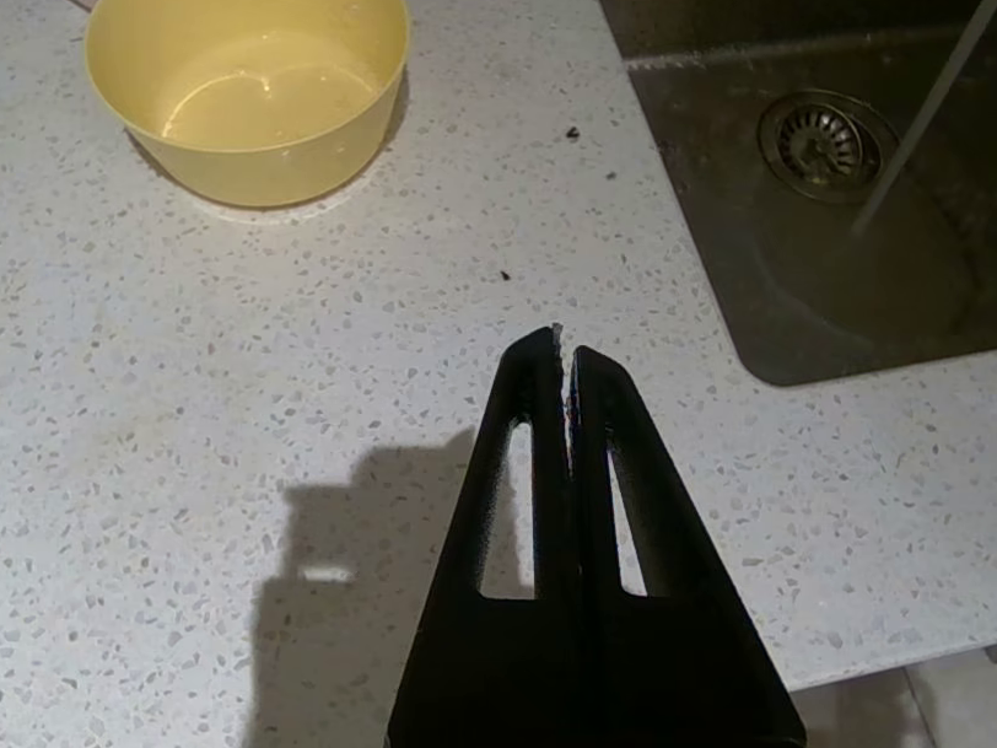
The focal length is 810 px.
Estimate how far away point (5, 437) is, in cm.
26.8
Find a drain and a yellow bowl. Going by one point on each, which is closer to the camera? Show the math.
Drain: pixel (824, 134), depth ≈ 64.6 cm
Yellow bowl: pixel (246, 38), depth ≈ 33.9 cm
Depths: 33.9 < 64.6
Answer: yellow bowl
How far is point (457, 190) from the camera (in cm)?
32.3
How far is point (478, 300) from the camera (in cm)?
30.0
